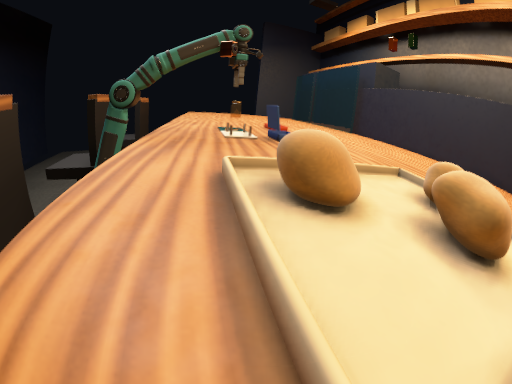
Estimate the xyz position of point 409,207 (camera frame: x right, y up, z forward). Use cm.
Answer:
(22.7, -2.3, 27.3)

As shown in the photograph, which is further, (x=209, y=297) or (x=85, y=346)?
(x=209, y=297)

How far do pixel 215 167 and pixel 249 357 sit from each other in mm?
337

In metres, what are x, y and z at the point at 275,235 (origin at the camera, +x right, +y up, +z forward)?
(0.016, -0.037, 0.183)

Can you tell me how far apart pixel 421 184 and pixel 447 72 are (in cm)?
322.9

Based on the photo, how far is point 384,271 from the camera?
0.143 metres

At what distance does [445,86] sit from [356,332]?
358.3 centimetres

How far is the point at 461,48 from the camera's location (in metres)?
1.585

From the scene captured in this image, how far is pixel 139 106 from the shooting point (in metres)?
1.996

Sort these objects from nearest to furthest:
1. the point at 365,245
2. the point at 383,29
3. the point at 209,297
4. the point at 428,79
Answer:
the point at 209,297, the point at 365,245, the point at 428,79, the point at 383,29

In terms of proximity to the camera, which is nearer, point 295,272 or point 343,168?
point 295,272

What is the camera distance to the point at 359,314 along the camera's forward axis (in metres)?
0.106

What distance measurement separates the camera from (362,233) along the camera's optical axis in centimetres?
19.6

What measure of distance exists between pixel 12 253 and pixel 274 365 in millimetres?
228

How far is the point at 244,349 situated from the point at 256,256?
0.214ft

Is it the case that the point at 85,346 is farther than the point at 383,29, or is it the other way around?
the point at 383,29

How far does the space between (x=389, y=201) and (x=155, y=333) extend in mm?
324

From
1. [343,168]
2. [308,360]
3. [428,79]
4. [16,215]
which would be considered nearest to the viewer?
[308,360]

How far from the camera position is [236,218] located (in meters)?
0.225

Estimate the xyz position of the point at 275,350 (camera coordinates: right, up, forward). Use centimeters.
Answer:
(1.0, -8.2, 9.4)

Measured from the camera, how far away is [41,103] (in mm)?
3835

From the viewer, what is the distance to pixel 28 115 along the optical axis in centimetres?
336.5

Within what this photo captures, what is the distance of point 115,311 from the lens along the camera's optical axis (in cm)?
9.9
